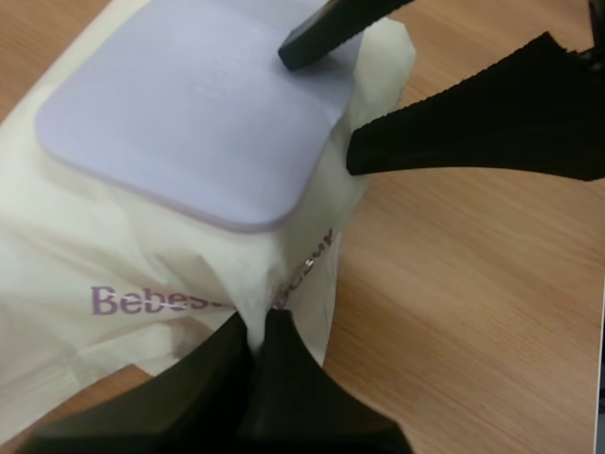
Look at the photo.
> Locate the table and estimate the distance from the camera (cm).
(457, 287), 18.6 cm
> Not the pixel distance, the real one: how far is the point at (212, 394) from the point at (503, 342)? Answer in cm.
15.6 cm
